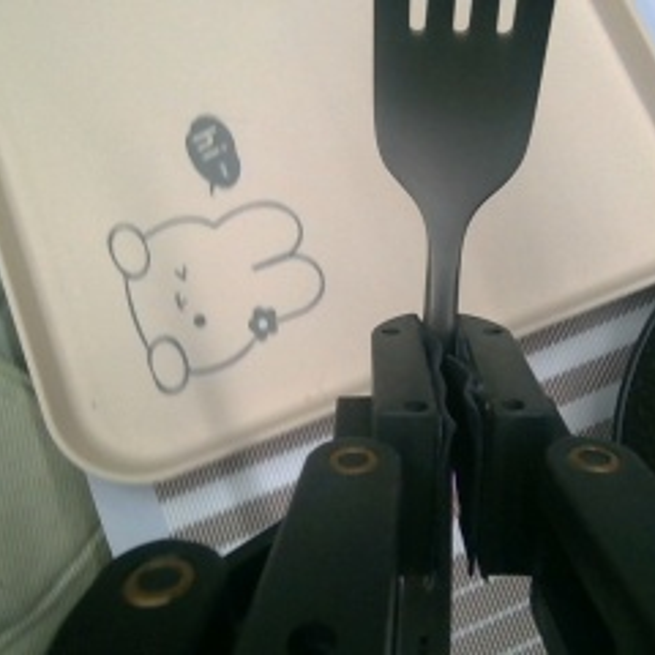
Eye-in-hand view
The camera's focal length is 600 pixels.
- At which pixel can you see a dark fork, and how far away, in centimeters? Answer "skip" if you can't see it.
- column 459, row 124, 9.4 cm
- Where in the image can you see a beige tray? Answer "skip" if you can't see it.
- column 80, row 83
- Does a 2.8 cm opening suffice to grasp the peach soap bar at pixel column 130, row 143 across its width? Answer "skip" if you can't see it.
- skip
